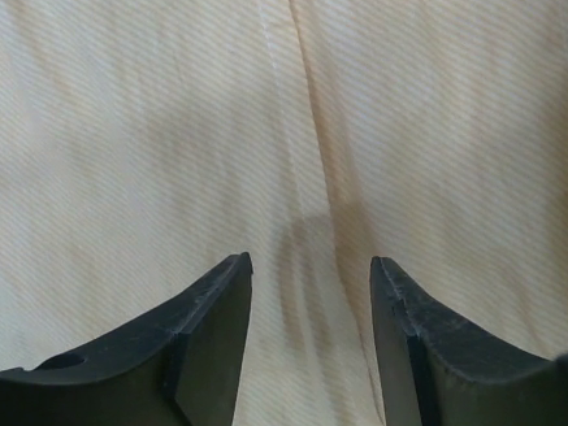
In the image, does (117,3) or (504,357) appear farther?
(117,3)

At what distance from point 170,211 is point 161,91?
43 millimetres

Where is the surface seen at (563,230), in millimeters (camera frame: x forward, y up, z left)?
(153, -6, -88)

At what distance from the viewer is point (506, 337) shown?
0.16 metres

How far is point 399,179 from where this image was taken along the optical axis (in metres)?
0.17

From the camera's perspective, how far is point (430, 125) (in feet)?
0.53

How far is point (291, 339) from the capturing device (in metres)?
0.18

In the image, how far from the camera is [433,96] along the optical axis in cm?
16.0

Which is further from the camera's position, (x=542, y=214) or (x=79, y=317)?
(x=79, y=317)

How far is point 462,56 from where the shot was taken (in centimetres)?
15.6

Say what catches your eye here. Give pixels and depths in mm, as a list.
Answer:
- striped pillowcase [429,87]: 160 mm

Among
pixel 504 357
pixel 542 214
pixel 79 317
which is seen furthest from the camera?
pixel 79 317

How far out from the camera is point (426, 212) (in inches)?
6.53

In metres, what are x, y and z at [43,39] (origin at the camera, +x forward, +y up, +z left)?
(0.198, 0.065, 0.090)

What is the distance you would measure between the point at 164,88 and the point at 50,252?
3.34 inches

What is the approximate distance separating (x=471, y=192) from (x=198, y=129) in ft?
0.32

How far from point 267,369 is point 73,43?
14.1cm

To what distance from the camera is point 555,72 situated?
0.15m
